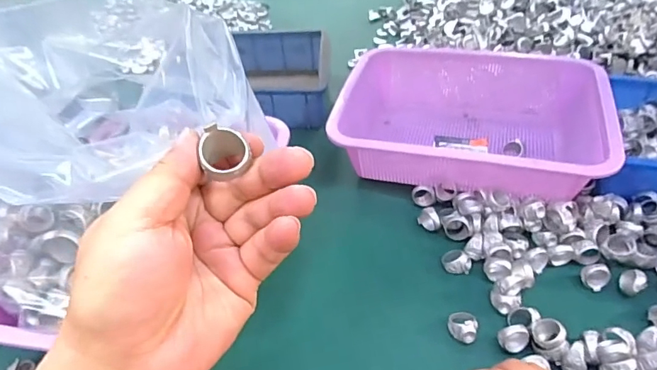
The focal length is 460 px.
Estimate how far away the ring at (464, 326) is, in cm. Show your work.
Endpoints: (463, 311), (463, 343)
True span ≈ 2.9 cm
Span in pixels = 343 - 311 = 32 px
Depth = focal length · true span / span in pixels = 460 · 2.9 / 32 = 41.7 cm
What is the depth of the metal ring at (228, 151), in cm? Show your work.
Endpoints: (216, 123), (216, 181)
True span ≈ 2.6 cm
Span in pixels = 181 - 123 = 58 px
Depth = focal length · true span / span in pixels = 460 · 2.6 / 58 = 20.6 cm
